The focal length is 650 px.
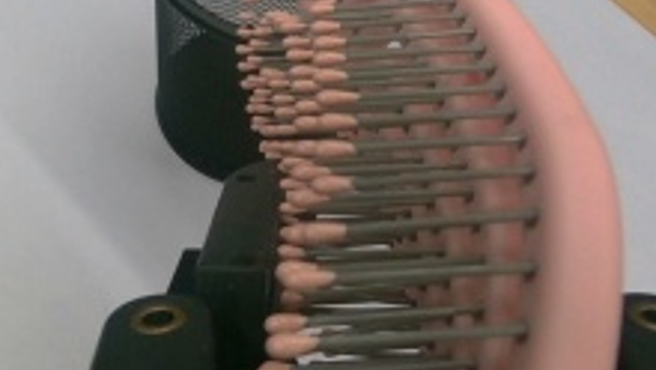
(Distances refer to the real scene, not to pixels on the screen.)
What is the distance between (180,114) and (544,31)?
210mm

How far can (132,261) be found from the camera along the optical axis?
0.819ft

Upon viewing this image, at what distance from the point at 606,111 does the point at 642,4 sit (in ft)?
0.397

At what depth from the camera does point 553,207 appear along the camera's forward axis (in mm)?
67

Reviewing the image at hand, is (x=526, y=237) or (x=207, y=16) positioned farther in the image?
(x=207, y=16)

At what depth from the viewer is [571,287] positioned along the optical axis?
63 mm

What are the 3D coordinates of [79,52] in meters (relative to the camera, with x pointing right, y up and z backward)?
(-0.111, 0.059, -0.286)

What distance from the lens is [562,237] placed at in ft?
0.214

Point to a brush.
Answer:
(463, 246)

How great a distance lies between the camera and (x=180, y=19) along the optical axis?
191 millimetres

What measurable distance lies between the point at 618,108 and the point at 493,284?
0.304 metres

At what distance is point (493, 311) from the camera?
67 millimetres

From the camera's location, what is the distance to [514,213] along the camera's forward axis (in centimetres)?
6.9

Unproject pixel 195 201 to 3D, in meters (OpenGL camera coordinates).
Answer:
(-0.055, -0.007, -0.266)

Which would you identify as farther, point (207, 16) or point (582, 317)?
point (207, 16)

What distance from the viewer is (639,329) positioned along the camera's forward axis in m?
0.071

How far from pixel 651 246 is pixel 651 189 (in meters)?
0.031
